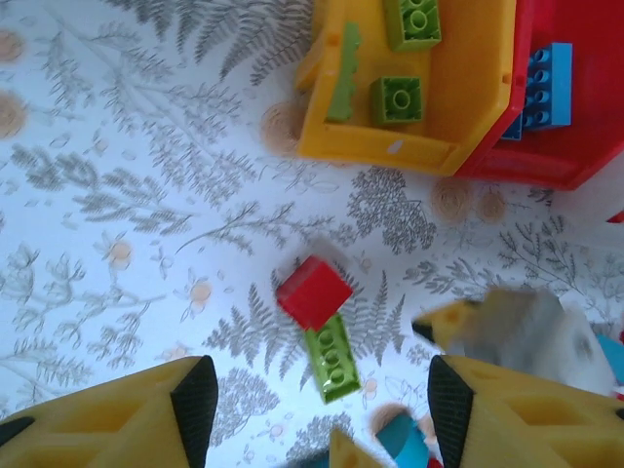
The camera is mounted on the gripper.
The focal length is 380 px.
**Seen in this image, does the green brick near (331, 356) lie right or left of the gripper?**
right

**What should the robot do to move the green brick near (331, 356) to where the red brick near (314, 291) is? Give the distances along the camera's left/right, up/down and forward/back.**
left 1 in; up 2 in; back 1 in

